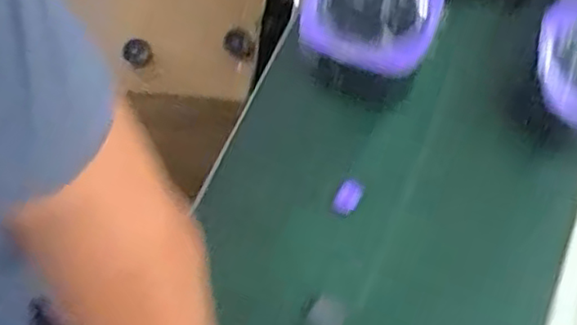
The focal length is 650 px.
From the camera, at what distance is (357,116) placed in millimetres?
799

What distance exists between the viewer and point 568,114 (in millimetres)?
645

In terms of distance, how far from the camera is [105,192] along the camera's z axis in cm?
33.1

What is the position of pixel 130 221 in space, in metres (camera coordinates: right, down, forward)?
(-0.080, 0.031, 0.338)

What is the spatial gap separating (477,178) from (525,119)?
0.087 m

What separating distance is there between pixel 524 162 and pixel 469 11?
0.631 ft

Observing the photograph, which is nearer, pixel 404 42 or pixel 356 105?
pixel 404 42

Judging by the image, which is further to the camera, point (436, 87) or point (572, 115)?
point (436, 87)

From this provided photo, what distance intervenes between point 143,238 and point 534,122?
0.539 meters

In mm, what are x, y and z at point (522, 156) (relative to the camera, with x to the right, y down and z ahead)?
(275, -7, 740)

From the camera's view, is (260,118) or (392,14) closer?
(392,14)

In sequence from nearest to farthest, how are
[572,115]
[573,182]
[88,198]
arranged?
[88,198]
[572,115]
[573,182]

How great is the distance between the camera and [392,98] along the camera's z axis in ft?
2.591

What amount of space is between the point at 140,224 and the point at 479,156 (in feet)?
1.704

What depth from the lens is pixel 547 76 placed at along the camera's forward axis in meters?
0.654

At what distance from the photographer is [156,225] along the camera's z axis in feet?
1.136

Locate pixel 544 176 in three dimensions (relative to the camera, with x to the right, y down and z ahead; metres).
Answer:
(0.297, 0.016, 0.727)

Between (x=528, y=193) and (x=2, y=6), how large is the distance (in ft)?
1.998

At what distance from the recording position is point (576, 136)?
709 millimetres

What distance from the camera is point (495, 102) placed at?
75.2 centimetres

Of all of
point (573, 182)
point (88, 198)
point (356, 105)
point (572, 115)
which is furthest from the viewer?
point (356, 105)

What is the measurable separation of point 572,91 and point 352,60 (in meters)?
0.227

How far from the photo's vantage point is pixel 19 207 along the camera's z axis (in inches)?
13.06
